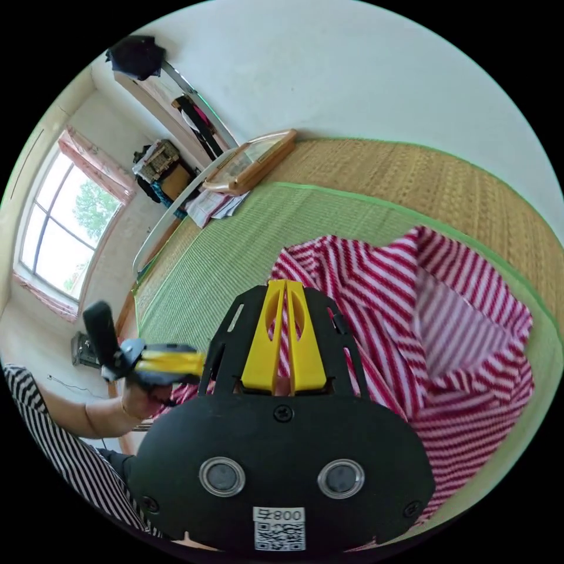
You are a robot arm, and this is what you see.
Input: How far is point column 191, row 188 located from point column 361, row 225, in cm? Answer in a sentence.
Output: A string stretched from point column 191, row 188 to point column 361, row 225 would measure 91.5 centimetres.
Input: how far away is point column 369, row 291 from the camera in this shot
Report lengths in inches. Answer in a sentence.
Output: From the viewpoint of this photo, point column 369, row 291 is 8.8 inches away.
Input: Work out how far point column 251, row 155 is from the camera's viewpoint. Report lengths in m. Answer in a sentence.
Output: Measured from the camera, point column 251, row 155 is 0.583 metres away.
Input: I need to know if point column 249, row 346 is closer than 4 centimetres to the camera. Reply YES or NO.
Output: NO
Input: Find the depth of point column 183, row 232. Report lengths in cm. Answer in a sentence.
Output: In this image, the depth of point column 183, row 232 is roughly 71.3 centimetres.
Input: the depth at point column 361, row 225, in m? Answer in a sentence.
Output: The camera sees point column 361, row 225 at a depth of 0.281 metres.
